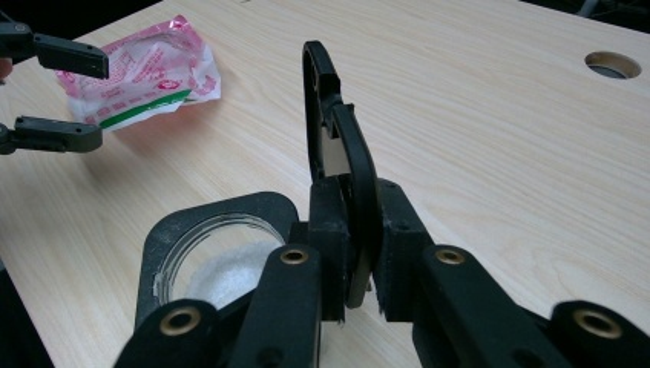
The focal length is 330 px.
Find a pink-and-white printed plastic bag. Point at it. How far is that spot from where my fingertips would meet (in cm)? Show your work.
Where the fingertips would meet: pixel (350, 203), depth ≈ 11.2 cm
Pink-and-white printed plastic bag: pixel (166, 77), depth ≈ 31.5 cm
Ahead = object depth − fingertip depth = 31.5 − 11.2 = 20.3 cm
Right of the fingertips ≈ -15.9 cm
Down from the fingertips ≈ -10.7 cm
Distance = √(ahead² + right² + down²) = √(20.3² + (-15.9)² + (-10.7)²) = 27.9 cm
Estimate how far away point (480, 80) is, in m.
0.34
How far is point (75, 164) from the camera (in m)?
0.30
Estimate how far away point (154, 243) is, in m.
0.15
